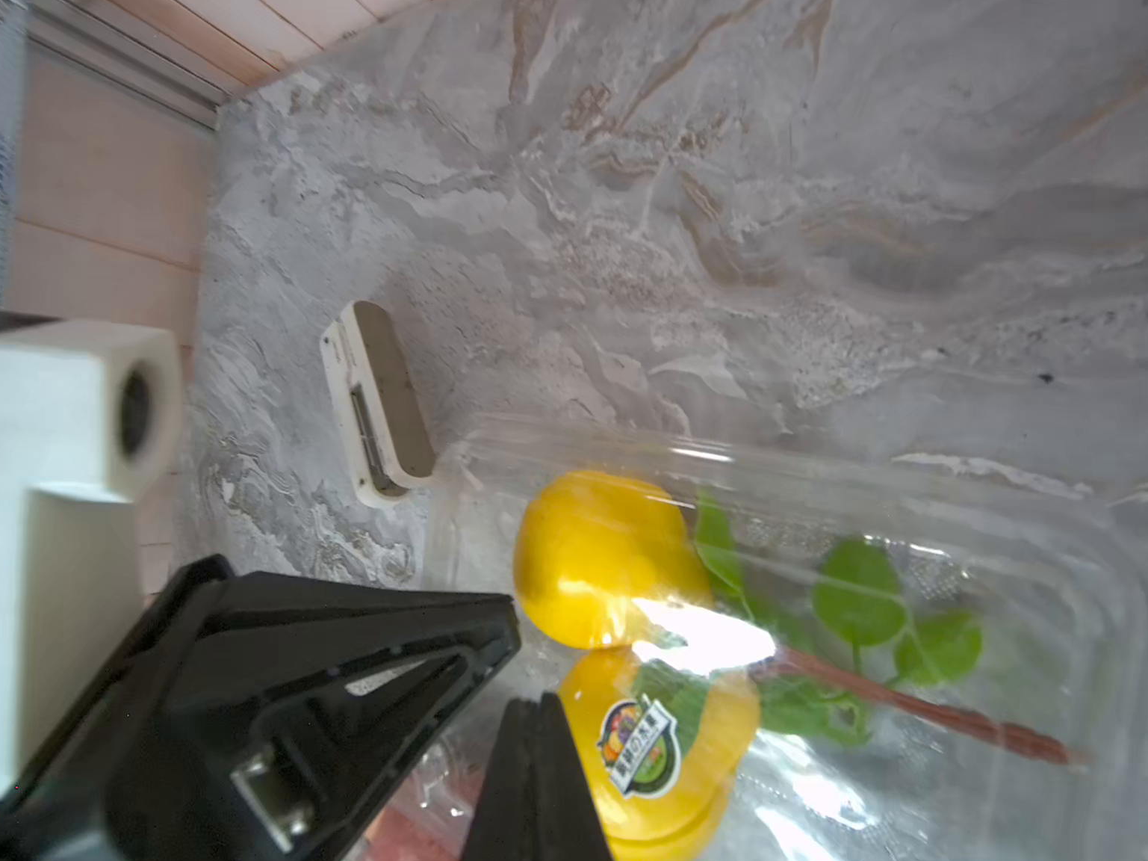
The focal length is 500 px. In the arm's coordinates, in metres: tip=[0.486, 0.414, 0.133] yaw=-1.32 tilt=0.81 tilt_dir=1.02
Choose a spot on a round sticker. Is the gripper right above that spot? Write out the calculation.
Round sticker: pixel (638, 747)
Spot straight below the gripper: (659, 649)
Offset right in the picture ~ -0.001 m
Offset up in the picture ~ -0.020 m
Picture right, in the arm's axes = (cos(yaw), sin(yaw)) = (cos(-1.32), sin(-1.32)) = (0.248, -0.969)
Picture up, in the arm's axes = (-sin(yaw), cos(yaw)) = (0.969, 0.248)
Move = offset right * picture right + offset up * picture up = -0.001 * (0.248, -0.969) + (-0.020) * (0.969, 0.248) = (-0.020, -0.004) m
New position = tip + move = (0.486, 0.414) + (-0.020, -0.004) = (0.466, 0.410) m
Length of the move = sqrt((-0.020)**2 + (-0.004)**2) = 0.02040 m
Lined up (within 0.02 m)? 0.02040 >= 0.02, so no
